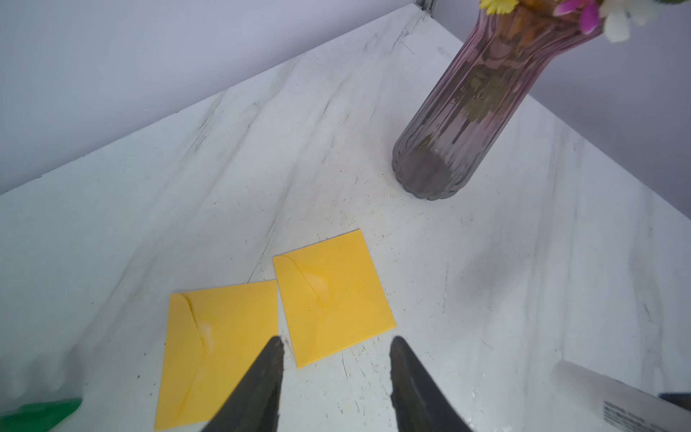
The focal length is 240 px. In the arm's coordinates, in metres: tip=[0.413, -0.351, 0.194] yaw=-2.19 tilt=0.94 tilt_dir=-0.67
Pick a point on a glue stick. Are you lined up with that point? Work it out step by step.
Glue stick: pixel (617, 396)
Where the gripper would land if lowered straight down: (328, 345)
Gap right in the picture ≈ 0.168 m
Gap up in the picture ≈ -0.025 m
Picture right, in the arm's axes = (cos(yaw), sin(yaw)) = (cos(-2.19), sin(-2.19)) = (-0.580, -0.814)
Picture up, in the arm's axes = (-sin(yaw), cos(yaw)) = (0.814, -0.580)
Move = gap right · picture right + gap up · picture up = 0.168 · (-0.580, -0.814) + (-0.025) · (0.814, -0.580) = (-0.118, -0.122) m
Target = tip + move = (0.413, -0.351) + (-0.118, -0.122) = (0.295, -0.473) m
Distance to move = √((-0.118)² + (-0.122)²) = 0.170 m
Lined up (within 0.02 m)? 0.170 ≥ 0.02, so no
